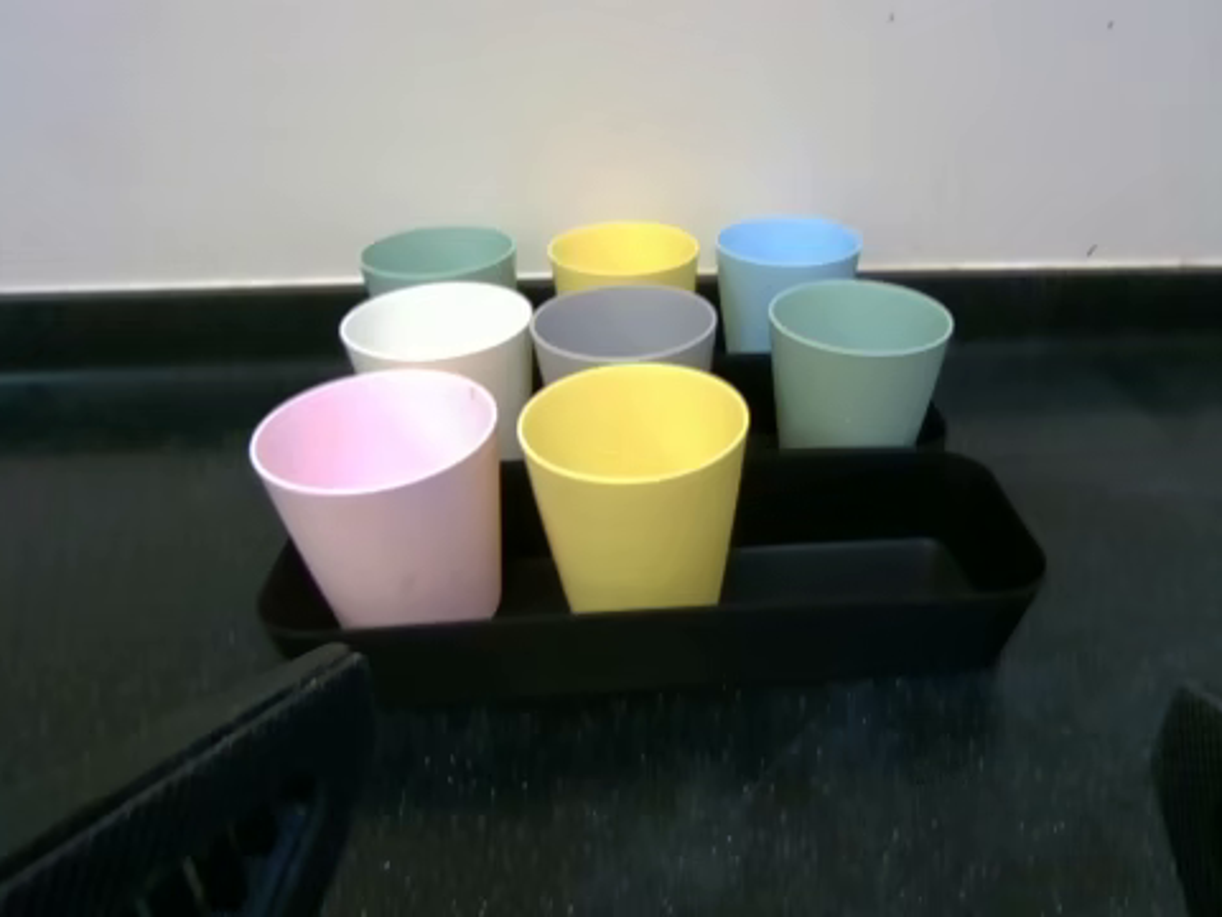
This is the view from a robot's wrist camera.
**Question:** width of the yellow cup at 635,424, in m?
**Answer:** 0.061 metres

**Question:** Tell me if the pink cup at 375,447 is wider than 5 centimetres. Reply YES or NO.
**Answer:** YES

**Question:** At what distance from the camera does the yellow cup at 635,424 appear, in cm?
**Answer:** 29.5 centimetres

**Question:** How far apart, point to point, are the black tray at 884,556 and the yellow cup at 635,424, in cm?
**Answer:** 12.4 centimetres

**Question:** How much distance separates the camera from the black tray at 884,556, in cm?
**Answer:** 34.7 centimetres

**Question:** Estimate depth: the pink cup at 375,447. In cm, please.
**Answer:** 29.0 centimetres

